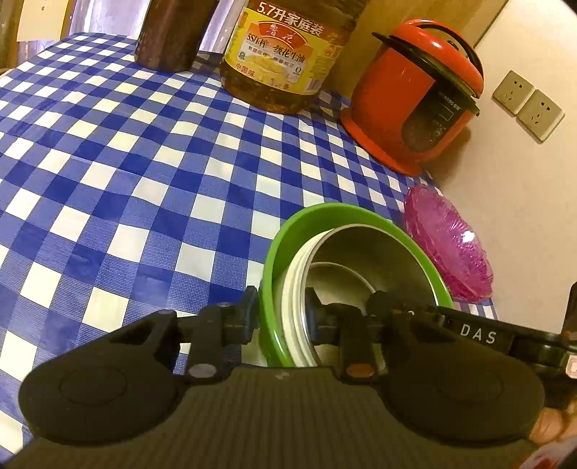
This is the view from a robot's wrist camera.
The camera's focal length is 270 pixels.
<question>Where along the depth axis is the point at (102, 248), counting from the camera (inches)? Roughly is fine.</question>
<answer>approx. 7 in</answer>
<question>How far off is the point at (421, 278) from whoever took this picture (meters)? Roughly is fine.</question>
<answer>approx. 0.17 m</answer>
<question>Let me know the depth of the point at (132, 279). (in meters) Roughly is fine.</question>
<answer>approx. 0.17 m</answer>
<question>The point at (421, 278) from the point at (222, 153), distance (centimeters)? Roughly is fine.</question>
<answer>approx. 23 cm</answer>
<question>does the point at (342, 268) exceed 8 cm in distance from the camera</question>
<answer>yep</answer>
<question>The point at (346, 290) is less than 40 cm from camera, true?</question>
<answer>yep</answer>
